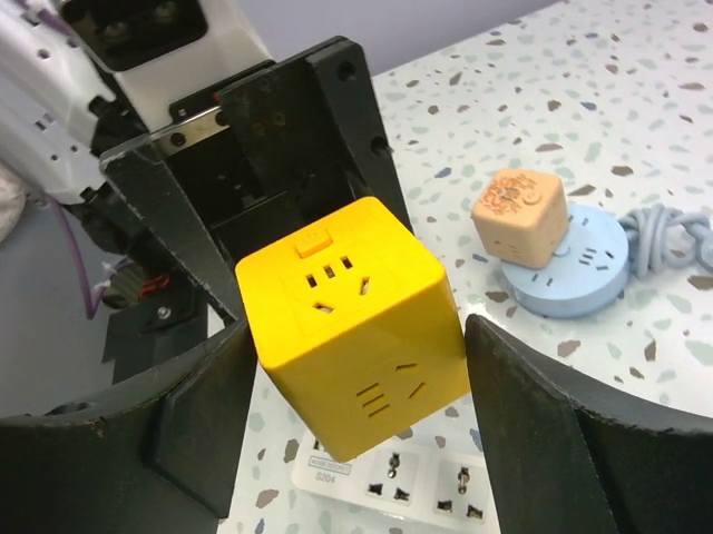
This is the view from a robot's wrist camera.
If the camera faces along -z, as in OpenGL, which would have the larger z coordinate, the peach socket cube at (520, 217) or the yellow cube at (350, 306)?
The yellow cube.

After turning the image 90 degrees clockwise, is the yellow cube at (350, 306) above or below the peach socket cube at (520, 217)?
Above.

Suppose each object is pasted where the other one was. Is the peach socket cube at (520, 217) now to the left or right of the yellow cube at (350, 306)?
Left.

